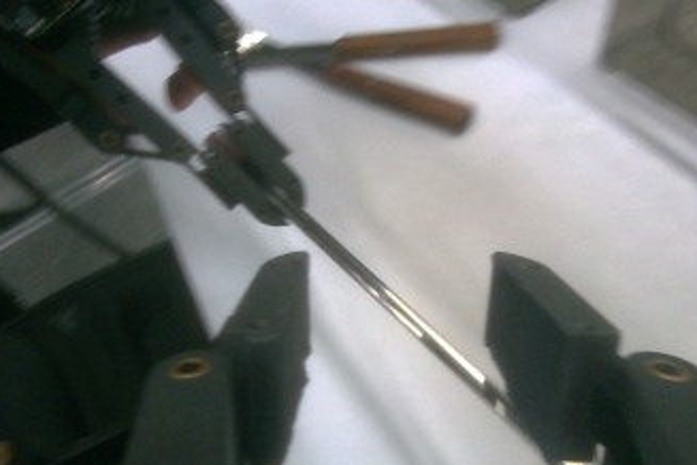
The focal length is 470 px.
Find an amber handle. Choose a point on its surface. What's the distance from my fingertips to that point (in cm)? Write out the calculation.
Where the fingertips would meet: pixel (394, 283), depth ≈ 11.2 cm
Amber handle: pixel (459, 37), depth ≈ 26.9 cm
Ahead = object depth − fingertip depth = 26.9 − 11.2 = 15.7 cm
Right of the fingertips ≈ 5.0 cm
Down from the fingertips ≈ -13.4 cm
Straight-line distance = √(ahead² + right² + down²) = √(15.7² + 5.0² + (-13.4)²) = 21.2 cm
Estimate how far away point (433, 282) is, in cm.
20.5
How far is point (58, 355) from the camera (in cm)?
31.8
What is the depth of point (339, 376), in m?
0.193
